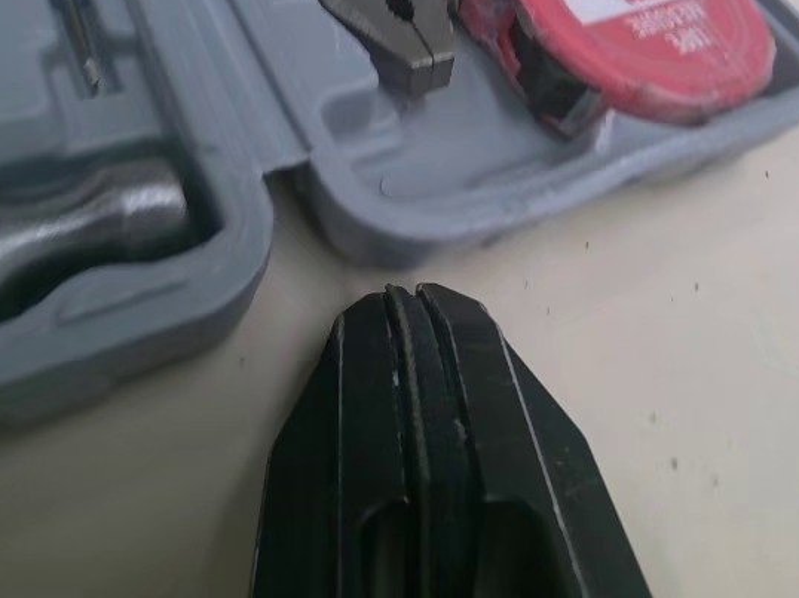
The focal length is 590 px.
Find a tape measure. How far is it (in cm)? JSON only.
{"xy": [600, 15], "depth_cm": 11.4}
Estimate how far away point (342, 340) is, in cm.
7.3
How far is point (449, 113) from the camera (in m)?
0.117
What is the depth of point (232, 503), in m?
0.081
